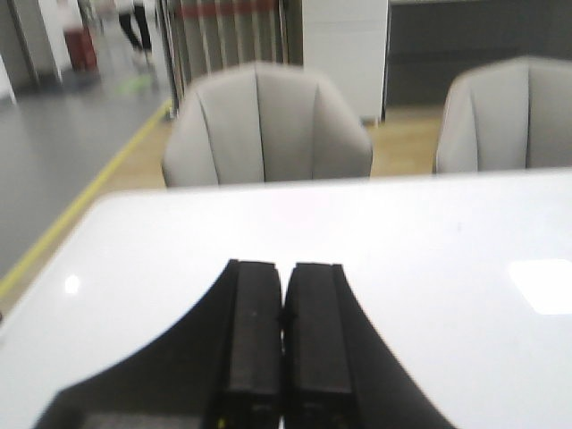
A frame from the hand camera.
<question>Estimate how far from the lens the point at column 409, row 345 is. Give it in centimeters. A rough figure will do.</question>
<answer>48 centimetres from the camera.</answer>
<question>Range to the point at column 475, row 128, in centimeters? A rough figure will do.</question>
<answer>It's about 98 centimetres away.</answer>
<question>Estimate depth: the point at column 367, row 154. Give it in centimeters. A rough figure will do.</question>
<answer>Maybe 100 centimetres.</answer>
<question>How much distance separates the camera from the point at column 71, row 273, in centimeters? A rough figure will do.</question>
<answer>Estimated at 63 centimetres.</answer>
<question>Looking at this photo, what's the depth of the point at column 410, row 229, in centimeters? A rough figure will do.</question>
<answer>It's roughly 68 centimetres from the lens.</answer>
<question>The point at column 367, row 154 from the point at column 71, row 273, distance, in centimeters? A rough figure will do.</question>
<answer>About 65 centimetres, straight-line.</answer>
